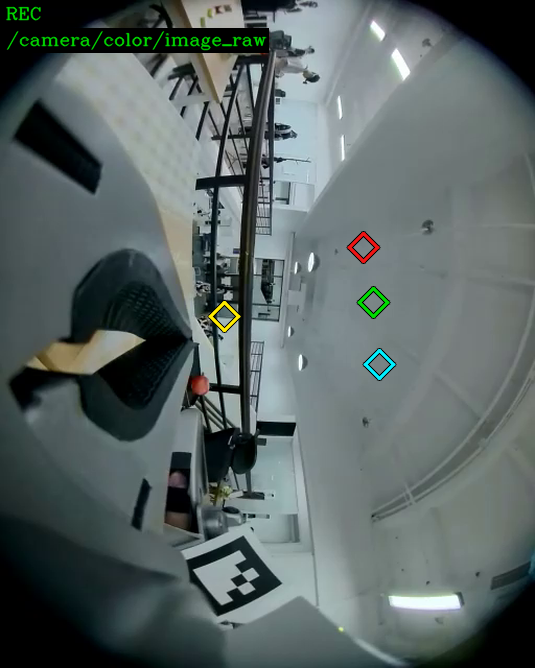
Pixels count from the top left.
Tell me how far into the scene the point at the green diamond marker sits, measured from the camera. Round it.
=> 3.1 metres
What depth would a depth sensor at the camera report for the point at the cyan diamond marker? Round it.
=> 2.9 metres
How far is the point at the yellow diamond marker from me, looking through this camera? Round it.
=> 8.5 metres
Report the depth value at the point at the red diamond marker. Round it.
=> 3.2 metres
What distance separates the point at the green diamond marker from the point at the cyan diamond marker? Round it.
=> 1.4 metres
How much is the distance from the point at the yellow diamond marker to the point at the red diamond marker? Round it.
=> 7.2 metres
